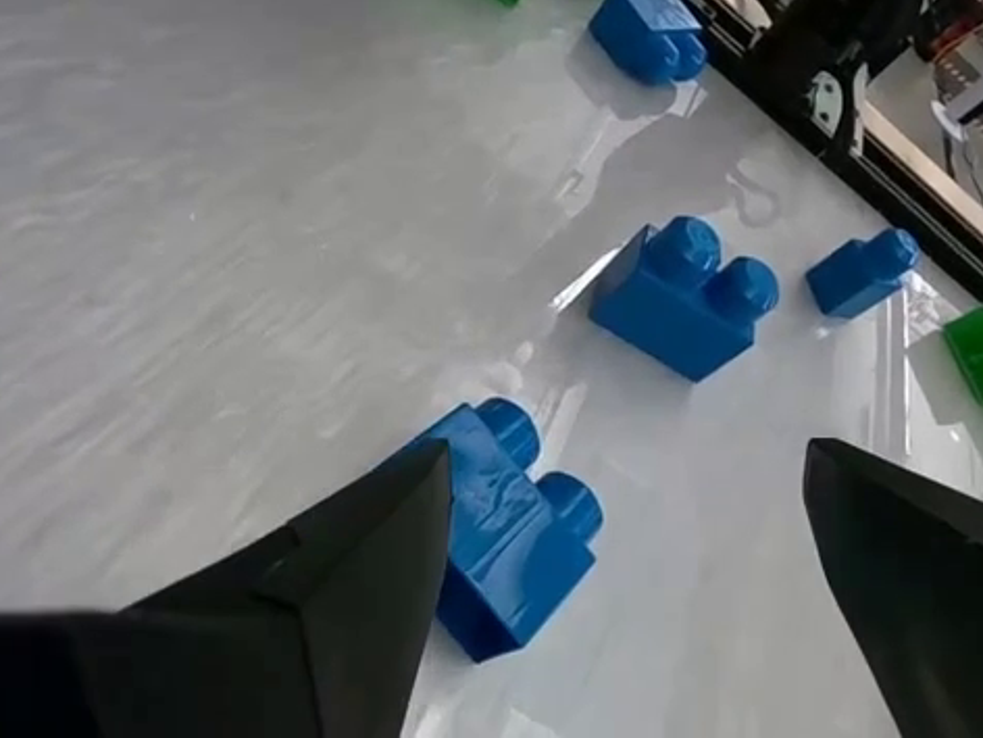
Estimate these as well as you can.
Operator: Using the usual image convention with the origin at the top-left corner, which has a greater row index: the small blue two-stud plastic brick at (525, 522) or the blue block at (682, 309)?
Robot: the small blue two-stud plastic brick
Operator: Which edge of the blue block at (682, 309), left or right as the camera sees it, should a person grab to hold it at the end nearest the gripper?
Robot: left
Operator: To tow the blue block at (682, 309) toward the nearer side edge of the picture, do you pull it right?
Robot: yes
